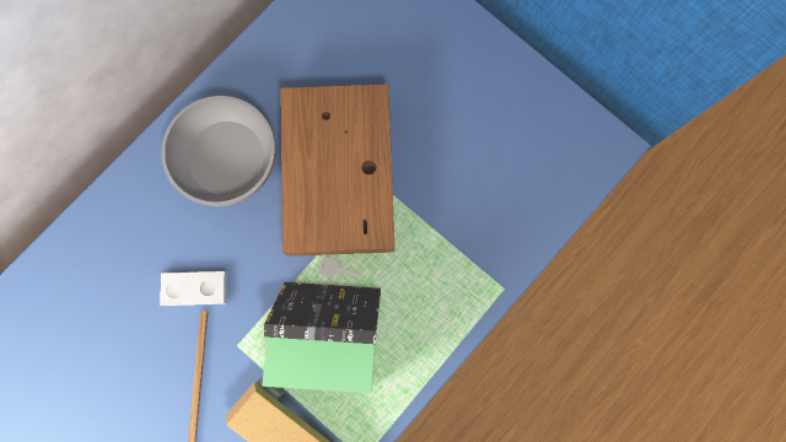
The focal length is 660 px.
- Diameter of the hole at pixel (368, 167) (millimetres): 19
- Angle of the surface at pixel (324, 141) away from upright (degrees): 90
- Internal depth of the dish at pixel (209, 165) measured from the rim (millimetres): 40
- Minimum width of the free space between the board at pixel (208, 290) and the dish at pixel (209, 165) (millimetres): 84
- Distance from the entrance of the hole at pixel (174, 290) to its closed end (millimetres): 3
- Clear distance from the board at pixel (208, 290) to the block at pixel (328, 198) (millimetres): 83
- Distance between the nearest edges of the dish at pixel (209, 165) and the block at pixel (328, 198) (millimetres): 9
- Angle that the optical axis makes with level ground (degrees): 81
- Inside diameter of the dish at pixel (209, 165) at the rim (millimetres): 138
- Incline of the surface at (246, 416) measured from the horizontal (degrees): 19
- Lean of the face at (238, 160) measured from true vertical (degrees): 90
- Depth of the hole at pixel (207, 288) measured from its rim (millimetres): 6
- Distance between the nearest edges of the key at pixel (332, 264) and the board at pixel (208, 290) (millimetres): 122
